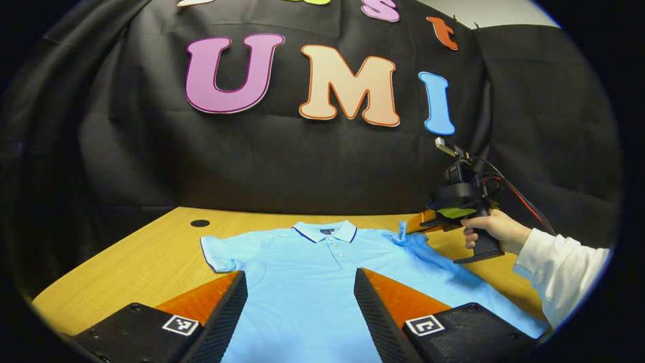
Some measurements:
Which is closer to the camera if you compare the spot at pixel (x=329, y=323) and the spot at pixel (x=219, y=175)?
spot at pixel (x=329, y=323)

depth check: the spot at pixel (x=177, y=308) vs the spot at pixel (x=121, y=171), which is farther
spot at pixel (x=121, y=171)

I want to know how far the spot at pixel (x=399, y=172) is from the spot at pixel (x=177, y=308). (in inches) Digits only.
28.1

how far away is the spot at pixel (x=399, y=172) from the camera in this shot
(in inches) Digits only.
27.4

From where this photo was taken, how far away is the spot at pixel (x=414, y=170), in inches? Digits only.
27.6

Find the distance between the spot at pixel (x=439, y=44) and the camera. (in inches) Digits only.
25.4

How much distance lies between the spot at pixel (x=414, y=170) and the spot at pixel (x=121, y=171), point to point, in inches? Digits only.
39.8

